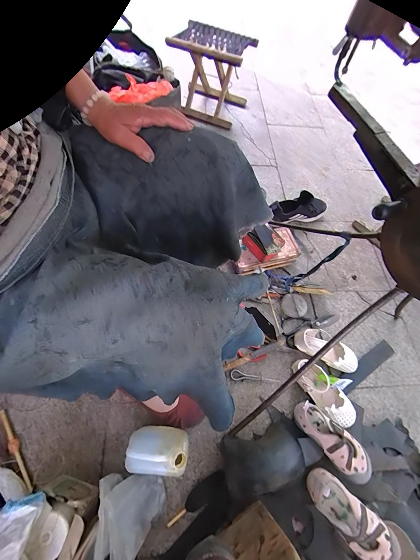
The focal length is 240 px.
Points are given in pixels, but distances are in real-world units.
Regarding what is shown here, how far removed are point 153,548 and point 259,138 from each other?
1631mm

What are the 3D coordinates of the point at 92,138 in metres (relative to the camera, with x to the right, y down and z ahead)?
(-0.191, -0.230, 0.386)

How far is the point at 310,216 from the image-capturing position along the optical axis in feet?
3.186

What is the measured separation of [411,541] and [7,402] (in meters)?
0.927

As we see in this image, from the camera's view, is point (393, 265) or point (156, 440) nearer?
point (393, 265)

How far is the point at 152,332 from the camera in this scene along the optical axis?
0.269m

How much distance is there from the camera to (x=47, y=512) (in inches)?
16.80

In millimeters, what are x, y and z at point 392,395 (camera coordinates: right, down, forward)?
(505, 319, 658)

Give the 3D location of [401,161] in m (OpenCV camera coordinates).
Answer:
(0.308, -0.191, 0.384)

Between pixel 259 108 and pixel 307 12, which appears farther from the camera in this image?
pixel 259 108

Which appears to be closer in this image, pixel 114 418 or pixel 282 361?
pixel 114 418

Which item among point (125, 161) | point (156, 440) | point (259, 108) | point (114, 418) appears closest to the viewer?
point (125, 161)

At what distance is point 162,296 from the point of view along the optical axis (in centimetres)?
26.9

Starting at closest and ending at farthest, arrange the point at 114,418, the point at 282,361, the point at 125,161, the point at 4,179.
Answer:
1. the point at 4,179
2. the point at 125,161
3. the point at 114,418
4. the point at 282,361

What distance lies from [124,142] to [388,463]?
85.8cm

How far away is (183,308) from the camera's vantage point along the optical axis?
0.875 ft

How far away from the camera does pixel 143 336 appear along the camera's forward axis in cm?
27.0

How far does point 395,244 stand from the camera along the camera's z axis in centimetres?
36.4

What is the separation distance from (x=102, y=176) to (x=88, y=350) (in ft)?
0.874

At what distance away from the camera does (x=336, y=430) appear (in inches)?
21.20

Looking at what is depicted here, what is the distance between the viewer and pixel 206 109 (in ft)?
4.427

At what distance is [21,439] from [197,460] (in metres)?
0.407

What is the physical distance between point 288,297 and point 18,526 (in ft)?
2.456
